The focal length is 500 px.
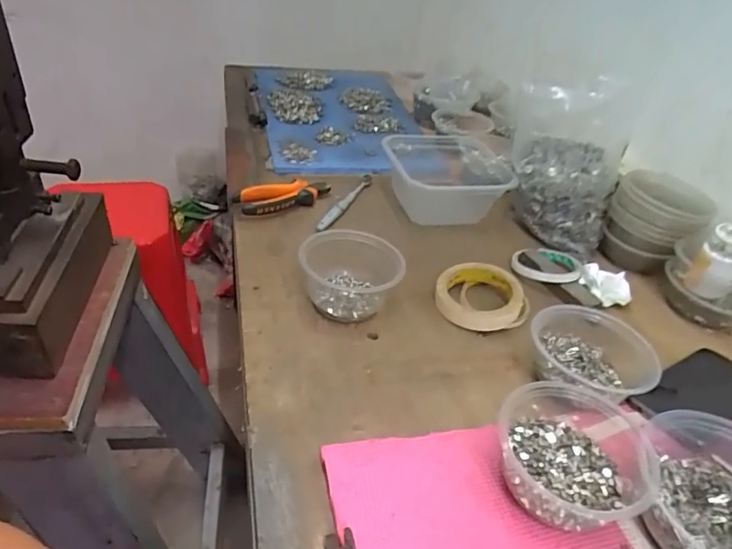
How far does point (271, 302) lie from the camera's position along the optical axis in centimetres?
56.7

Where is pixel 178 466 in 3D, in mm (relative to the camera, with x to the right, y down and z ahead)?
(-407, 416, 1085)

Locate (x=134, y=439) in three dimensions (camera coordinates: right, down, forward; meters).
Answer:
(-0.459, 0.327, 0.988)

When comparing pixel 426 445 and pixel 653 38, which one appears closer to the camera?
pixel 426 445

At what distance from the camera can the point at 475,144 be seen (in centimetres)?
90.3

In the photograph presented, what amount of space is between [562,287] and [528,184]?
0.544ft

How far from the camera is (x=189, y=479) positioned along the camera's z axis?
107.7 cm

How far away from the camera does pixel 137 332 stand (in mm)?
750

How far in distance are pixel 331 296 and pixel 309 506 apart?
23.3 centimetres

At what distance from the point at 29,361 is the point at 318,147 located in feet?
1.82

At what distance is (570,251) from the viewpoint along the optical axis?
0.73 m

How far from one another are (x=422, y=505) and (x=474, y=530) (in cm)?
4.2

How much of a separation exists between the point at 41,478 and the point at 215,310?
40.41 inches

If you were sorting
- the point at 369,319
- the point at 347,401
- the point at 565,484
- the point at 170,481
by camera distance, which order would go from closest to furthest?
the point at 565,484 → the point at 347,401 → the point at 369,319 → the point at 170,481

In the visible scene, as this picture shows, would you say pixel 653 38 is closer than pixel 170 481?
Yes

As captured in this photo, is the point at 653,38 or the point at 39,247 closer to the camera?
the point at 39,247

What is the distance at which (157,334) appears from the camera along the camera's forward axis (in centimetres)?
77.9

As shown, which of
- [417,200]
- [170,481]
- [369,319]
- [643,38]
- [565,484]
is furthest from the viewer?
[170,481]

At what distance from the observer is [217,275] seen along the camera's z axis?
160.3cm

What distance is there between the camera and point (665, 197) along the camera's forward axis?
0.71 meters

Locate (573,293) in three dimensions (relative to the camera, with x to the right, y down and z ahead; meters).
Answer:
(0.261, 0.024, 0.648)

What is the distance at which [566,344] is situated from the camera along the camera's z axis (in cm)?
53.5

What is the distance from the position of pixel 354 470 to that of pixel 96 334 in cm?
33.6
